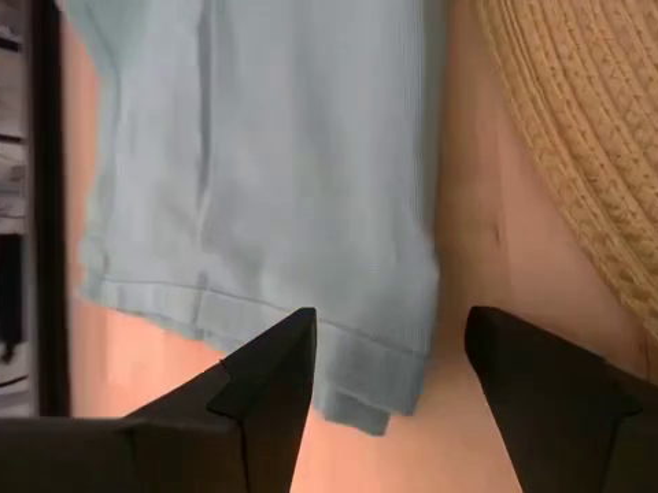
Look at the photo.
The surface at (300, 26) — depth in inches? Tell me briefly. Looks like 5.5 inches.
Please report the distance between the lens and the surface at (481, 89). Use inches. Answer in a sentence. The surface at (481, 89) sits about 3.9 inches away.
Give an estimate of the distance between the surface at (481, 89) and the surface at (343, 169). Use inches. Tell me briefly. Around 1.7 inches.
